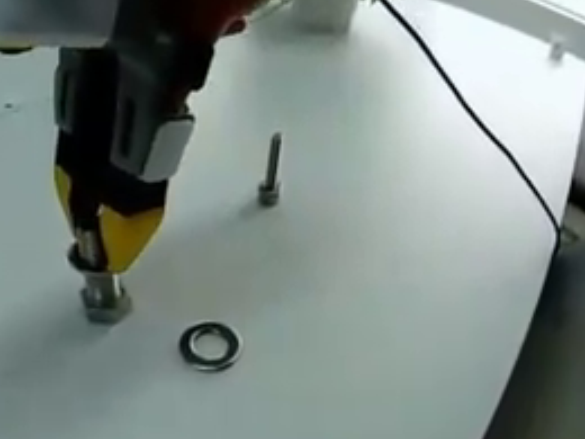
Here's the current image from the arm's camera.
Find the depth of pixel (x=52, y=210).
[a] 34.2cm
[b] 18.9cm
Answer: [a]
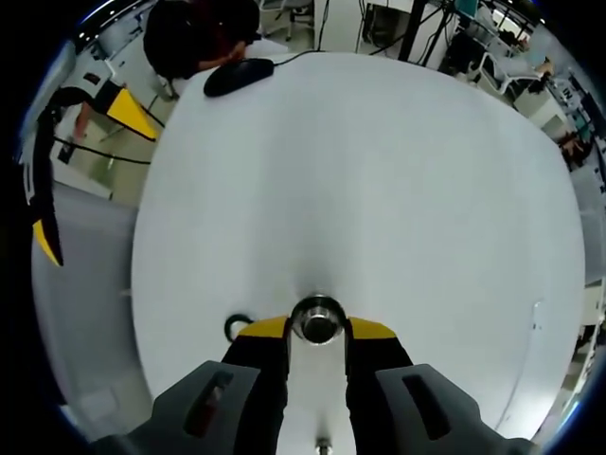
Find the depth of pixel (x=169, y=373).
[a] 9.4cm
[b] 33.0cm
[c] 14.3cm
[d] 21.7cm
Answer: [c]
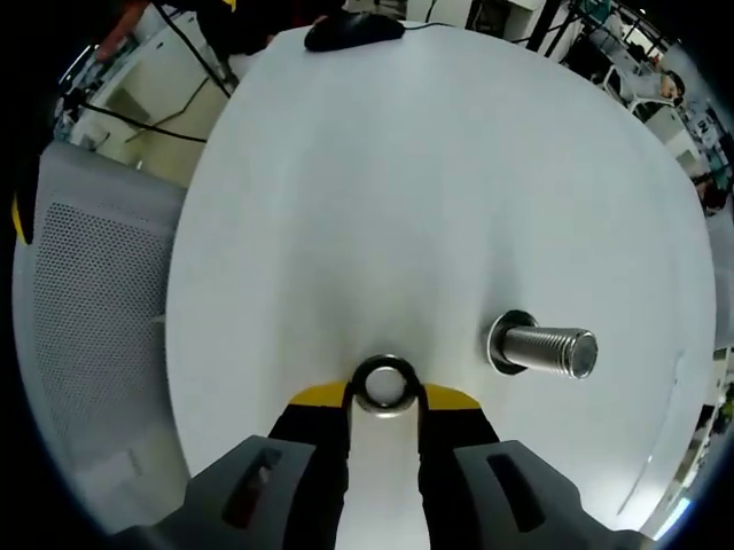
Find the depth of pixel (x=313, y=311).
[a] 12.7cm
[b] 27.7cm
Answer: [a]
